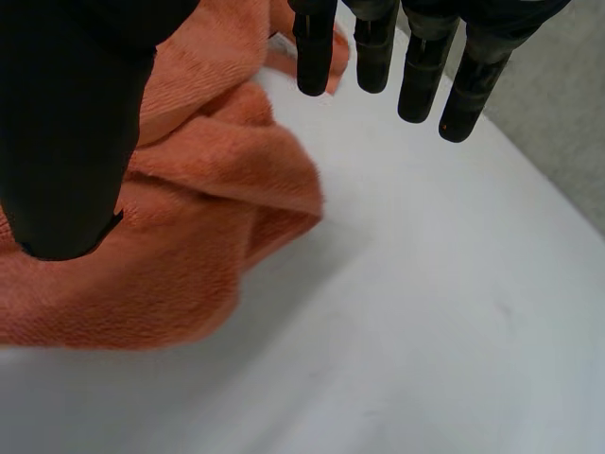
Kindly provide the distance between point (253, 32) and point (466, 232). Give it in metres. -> 0.28 m
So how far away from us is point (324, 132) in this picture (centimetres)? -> 36 cm
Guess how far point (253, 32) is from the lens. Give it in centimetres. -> 29 cm
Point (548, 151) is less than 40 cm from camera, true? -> no
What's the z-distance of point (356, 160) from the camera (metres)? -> 0.36 m
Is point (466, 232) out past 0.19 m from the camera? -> yes
